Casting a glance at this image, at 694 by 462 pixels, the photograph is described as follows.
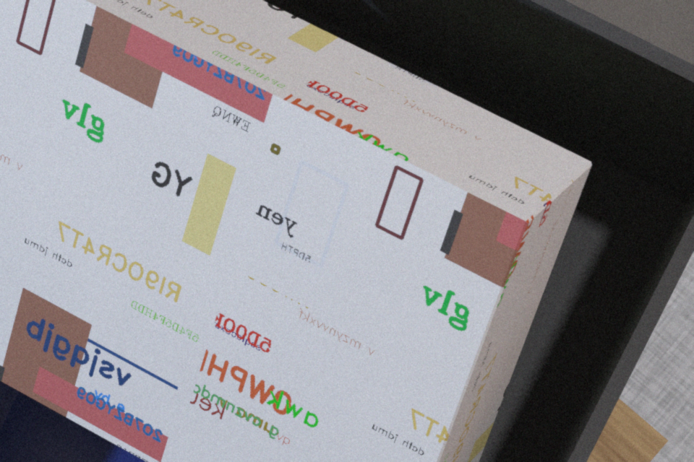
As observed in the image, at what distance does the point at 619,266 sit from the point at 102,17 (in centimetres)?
31.7

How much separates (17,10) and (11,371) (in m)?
0.148

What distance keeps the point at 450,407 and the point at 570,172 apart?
9.4 cm

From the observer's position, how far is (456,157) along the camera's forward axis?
0.911 m

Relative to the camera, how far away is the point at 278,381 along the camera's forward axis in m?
0.955

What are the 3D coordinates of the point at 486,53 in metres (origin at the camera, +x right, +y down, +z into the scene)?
(0.059, -0.075, 1.100)

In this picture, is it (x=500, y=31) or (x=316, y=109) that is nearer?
(x=316, y=109)

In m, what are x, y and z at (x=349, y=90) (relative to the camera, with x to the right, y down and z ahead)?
(0.001, -0.050, 0.931)

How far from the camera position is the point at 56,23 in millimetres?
942

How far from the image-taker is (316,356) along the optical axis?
3.094 feet

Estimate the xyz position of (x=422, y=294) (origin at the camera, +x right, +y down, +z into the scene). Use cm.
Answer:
(2.6, 2.2, 91.4)

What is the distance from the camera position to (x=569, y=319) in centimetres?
114.9

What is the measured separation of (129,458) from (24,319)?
0.338 ft

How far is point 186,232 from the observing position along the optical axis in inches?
37.38

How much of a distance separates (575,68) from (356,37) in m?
0.148

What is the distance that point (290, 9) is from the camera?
117.6 centimetres

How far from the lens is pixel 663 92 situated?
102.8 centimetres

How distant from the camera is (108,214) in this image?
96.2 cm

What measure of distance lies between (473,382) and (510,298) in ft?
0.112

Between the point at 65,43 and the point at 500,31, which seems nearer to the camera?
the point at 65,43
